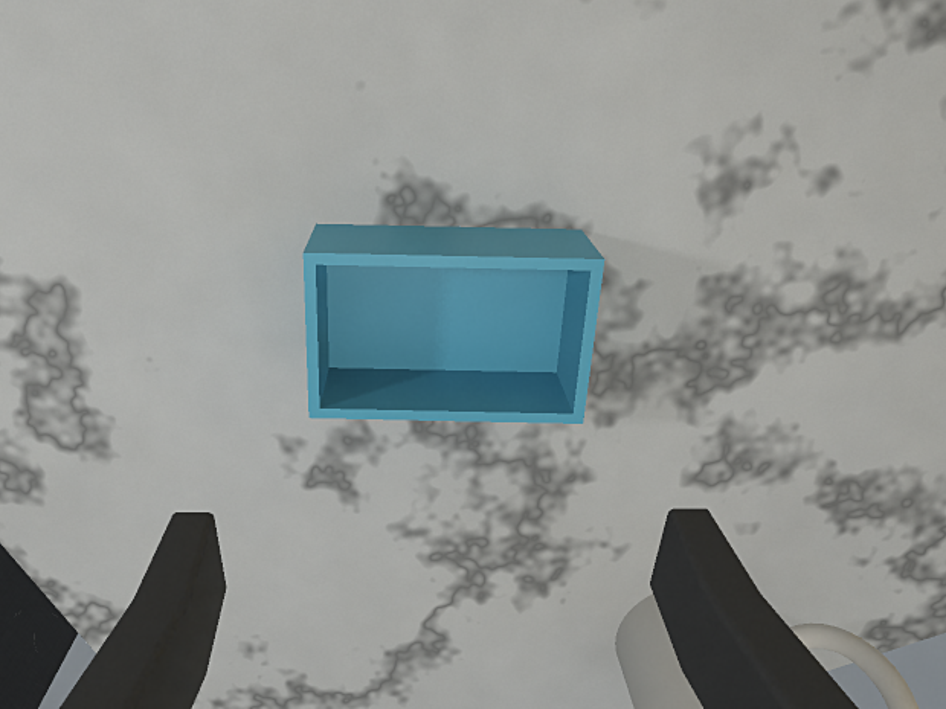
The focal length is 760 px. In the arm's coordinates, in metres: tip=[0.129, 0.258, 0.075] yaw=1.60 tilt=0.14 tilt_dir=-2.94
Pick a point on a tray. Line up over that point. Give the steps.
Tray: at (450, 322)
Where the gripper would land: (427, 308)
Error right in the image ≈ 0.010 m
Error up in the image ≈ -0.006 m
Image right, in the arm's axes = (cos(yaw), sin(yaw)) = (cos(1.60), sin(1.60)) = (-0.029, 1.000)
Image up, in the arm's axes = (-sin(yaw), cos(yaw)) = (-1.000, -0.029)
Move = error right * image right + error up * image up = 0.010 * (-0.029, 1.000) + (-0.006) * (-1.000, -0.029) = (0.006, 0.010) m
New position = tip + move = (0.129, 0.258) + (0.006, 0.010) = (0.135, 0.268) m
Length of the move = sqrt(0.006^2 + 0.010^2) = 0.012 m
Lined up to begin with (within 0.02 m)? 0.012 < 0.02, so yes
